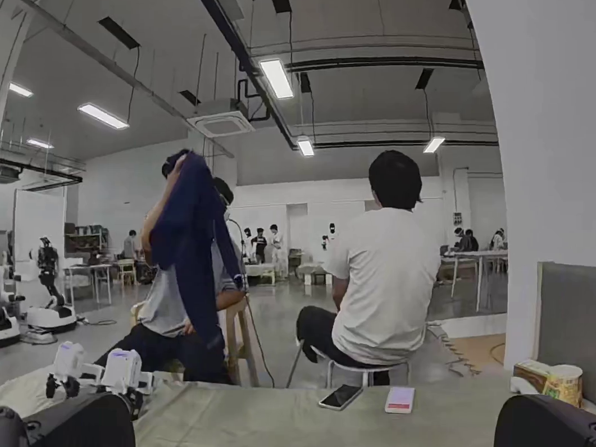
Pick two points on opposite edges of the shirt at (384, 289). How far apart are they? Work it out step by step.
Actual size ≈ 58.2 cm
Endpoints: (375, 210), (394, 363)
Size in the image = √((394 - 375)² + (363 - 210)²) = 154 px
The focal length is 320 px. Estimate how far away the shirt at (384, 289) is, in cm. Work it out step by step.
Distance from the camera = focal length × actual size / size in the image = 320 × 58.2 / 154 = 120.9 cm
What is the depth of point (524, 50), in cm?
98.8
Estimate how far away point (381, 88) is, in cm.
794.8
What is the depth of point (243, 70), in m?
4.253
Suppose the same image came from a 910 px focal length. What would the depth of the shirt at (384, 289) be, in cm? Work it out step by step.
Distance from the camera = focal length × actual size / size in the image = 910 × 58.2 / 154 = 343.9 cm
